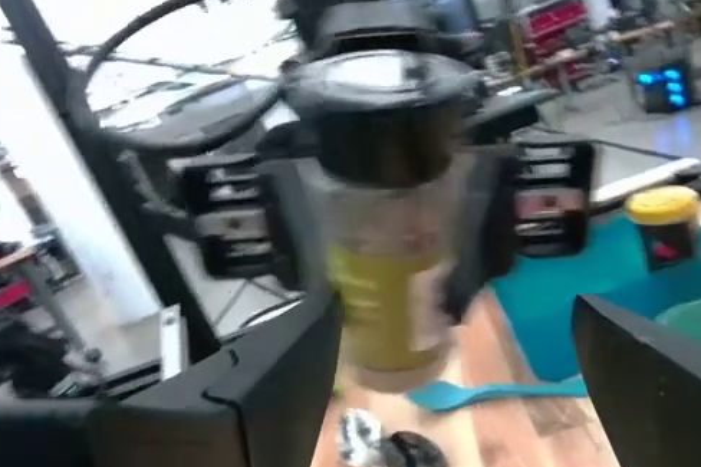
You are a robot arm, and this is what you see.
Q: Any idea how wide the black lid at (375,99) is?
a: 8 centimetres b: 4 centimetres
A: b
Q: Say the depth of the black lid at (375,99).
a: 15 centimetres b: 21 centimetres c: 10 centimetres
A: c
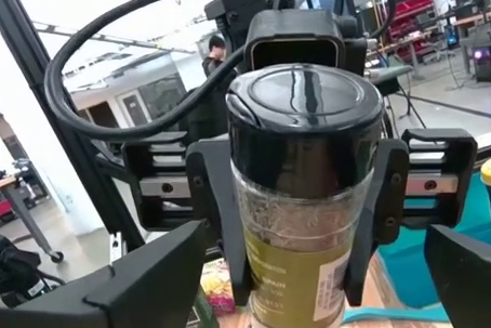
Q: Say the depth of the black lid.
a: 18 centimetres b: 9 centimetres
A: b
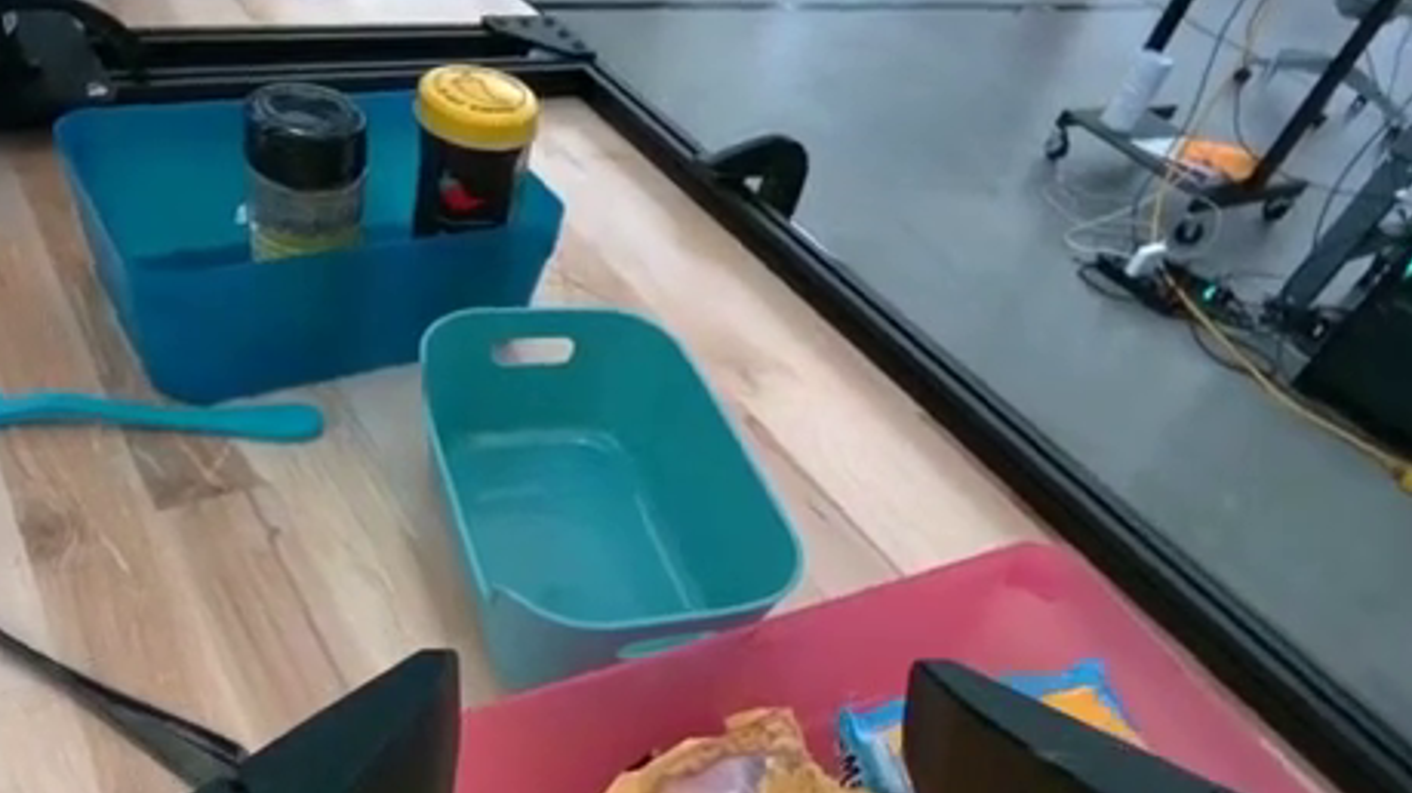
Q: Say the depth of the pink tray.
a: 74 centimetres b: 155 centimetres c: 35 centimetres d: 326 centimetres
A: c
